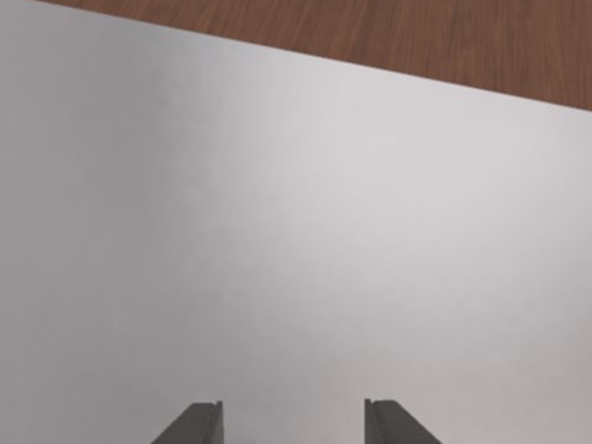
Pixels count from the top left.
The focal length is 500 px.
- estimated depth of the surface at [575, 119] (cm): 25.5
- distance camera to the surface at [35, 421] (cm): 17.2
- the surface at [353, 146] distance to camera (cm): 23.9
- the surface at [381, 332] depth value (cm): 19.4
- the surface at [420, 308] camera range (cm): 20.0
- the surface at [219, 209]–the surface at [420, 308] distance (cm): 9.4
